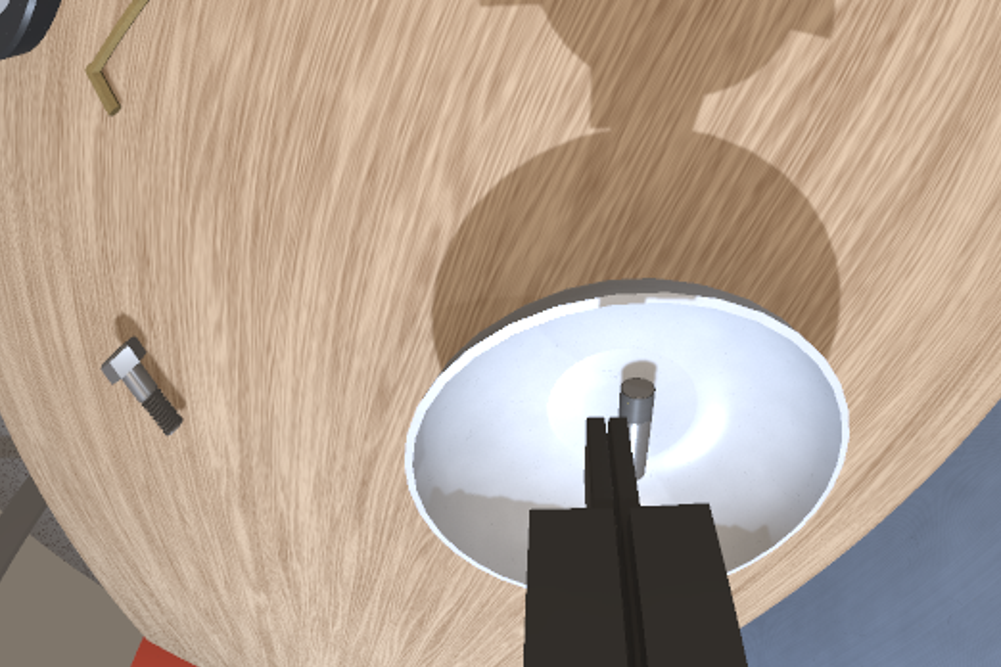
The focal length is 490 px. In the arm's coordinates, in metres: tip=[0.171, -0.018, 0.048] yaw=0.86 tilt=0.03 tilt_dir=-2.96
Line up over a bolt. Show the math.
Bolt: pixel (140, 384)
Going straight down, the gripper lands at: (593, 307)
Error right in the picture ≈ -0.241 m
Error up in the picture ≈ -0.041 m
Picture right, in the arm's axes = (cos(yaw), sin(yaw)) = (cos(0.86), sin(0.86)) = (0.652, 0.758)
Picture up, in the arm's axes = (-sin(yaw), cos(yaw)) = (-0.758, 0.652)
Move = error right * picture right + error up * picture up = -0.241 * (0.652, 0.758) + (-0.041) * (-0.758, 0.652) = (-0.126, -0.209) m
New position = tip + move = (0.171, -0.018) + (-0.126, -0.209) = (0.045, -0.227) m
Distance to move = sqrt((-0.126)^2 + (-0.209)^2) = 0.244 m
Lined up before the move (within 0.02 m)? 0.244 >= 0.02, so no
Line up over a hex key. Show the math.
Hex key: pixel (106, 56)
Going straight down, the gripper lands at: (593, 307)
Error right in the picture ≈ -0.203 m
Error up in the picture ≈ 0.124 m
Picture right, in the arm's axes = (cos(yaw), sin(yaw)) = (cos(0.86), sin(0.86)) = (0.652, 0.758)
Picture up, in the arm's axes = (-sin(yaw), cos(yaw)) = (-0.758, 0.652)
Move = error right * picture right + error up * picture up = -0.203 * (0.652, 0.758) + 0.124 * (-0.758, 0.652) = (-0.226, -0.073) m
New position = tip + move = (0.171, -0.018) + (-0.226, -0.073) = (-0.055, -0.091) m
Distance to move = sqrt((-0.226)^2 + (-0.073)^2) = 0.237 m
Lined up before the move (within 0.02 m)? 0.237 >= 0.02, so no
